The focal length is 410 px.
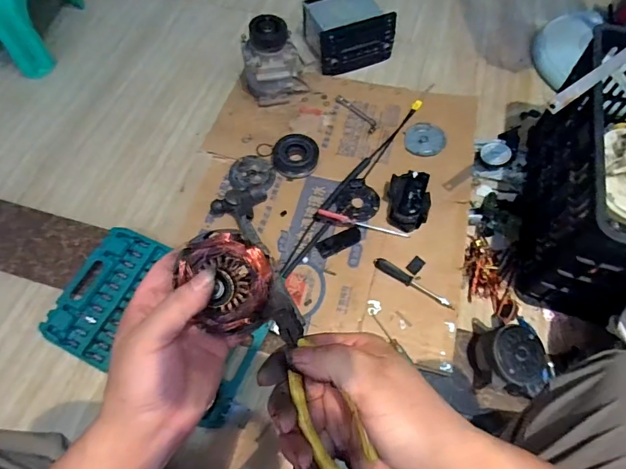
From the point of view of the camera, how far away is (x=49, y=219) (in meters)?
0.952

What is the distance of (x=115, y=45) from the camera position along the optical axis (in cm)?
126.0

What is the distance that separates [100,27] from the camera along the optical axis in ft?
4.324

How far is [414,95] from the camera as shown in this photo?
1.066 meters

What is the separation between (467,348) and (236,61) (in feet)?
3.109

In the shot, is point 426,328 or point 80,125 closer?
point 426,328

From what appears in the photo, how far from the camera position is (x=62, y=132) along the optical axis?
41.78 inches

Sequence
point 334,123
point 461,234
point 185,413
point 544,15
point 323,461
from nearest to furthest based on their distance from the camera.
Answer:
1. point 323,461
2. point 185,413
3. point 461,234
4. point 334,123
5. point 544,15

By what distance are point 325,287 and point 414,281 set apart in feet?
0.588

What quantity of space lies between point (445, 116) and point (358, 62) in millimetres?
287

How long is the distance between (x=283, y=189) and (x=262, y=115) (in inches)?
10.98

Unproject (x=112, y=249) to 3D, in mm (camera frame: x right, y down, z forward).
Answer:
(-413, 32, 850)

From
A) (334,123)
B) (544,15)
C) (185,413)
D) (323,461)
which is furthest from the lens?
(544,15)

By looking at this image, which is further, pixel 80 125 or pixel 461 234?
pixel 80 125

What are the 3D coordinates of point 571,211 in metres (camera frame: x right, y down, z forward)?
(0.443, -0.039, 0.707)

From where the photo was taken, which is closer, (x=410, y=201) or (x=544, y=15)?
(x=410, y=201)

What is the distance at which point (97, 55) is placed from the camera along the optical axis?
123.4cm

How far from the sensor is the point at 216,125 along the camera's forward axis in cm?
107.5

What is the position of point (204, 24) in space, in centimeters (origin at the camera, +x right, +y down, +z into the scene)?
(-32.6, -63.1, 124.1)

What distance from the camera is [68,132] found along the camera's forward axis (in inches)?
41.74

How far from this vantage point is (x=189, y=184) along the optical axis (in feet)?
3.161

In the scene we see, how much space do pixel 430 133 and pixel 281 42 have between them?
42.5cm

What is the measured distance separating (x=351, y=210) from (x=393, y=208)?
0.092 meters
